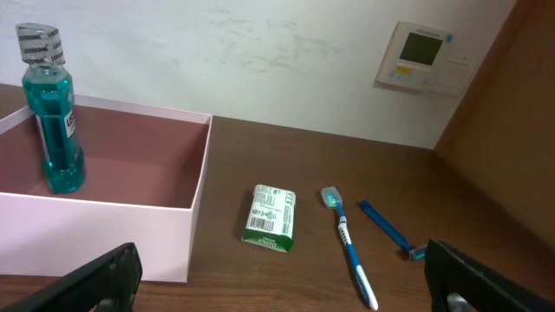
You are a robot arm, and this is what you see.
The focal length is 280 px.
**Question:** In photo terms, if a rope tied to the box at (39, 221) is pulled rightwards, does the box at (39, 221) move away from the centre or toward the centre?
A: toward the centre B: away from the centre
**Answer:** A

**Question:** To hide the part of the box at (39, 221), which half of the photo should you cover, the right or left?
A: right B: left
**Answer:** B

